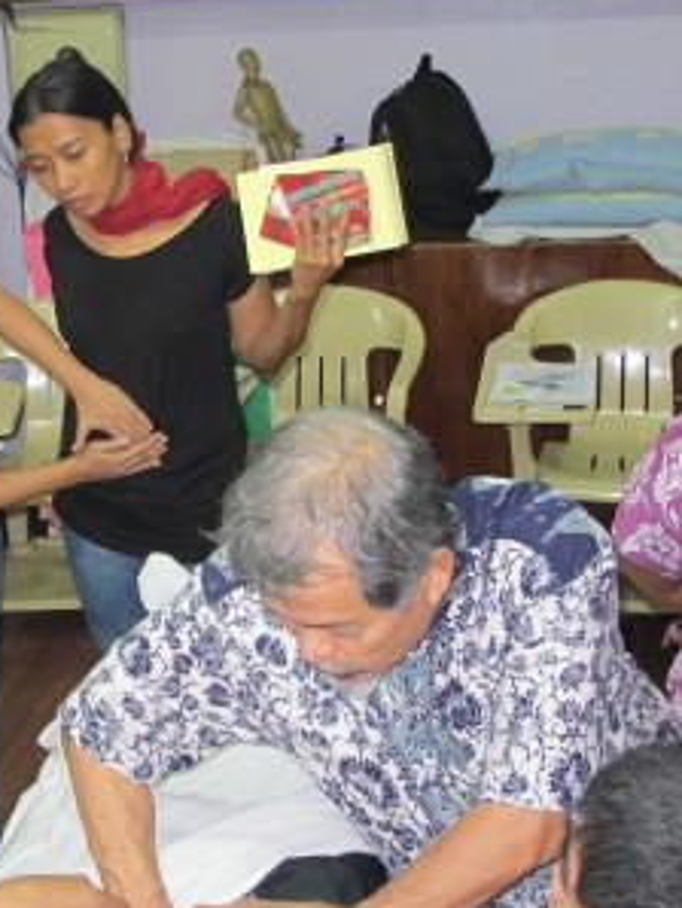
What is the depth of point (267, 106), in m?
4.871
